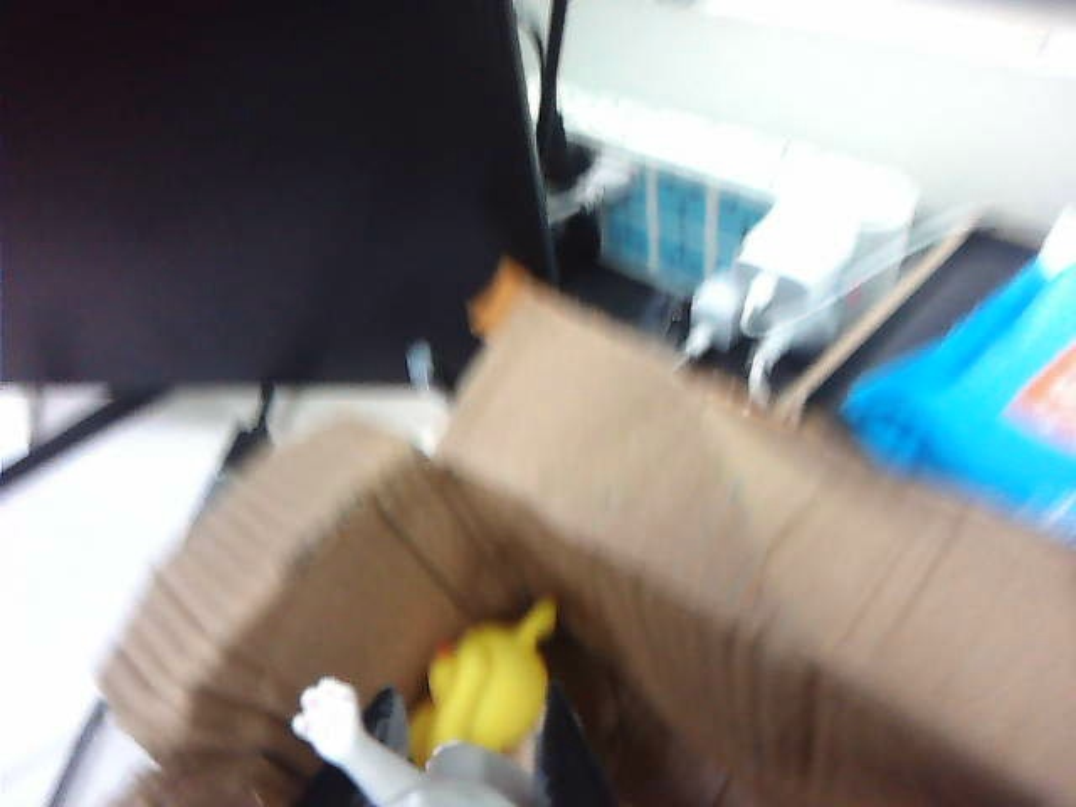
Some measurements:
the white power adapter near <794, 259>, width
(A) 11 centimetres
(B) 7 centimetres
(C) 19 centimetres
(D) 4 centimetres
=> D
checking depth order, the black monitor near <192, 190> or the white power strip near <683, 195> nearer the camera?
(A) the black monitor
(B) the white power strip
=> A
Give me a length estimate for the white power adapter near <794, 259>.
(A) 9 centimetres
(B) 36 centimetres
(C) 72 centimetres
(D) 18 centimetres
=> A
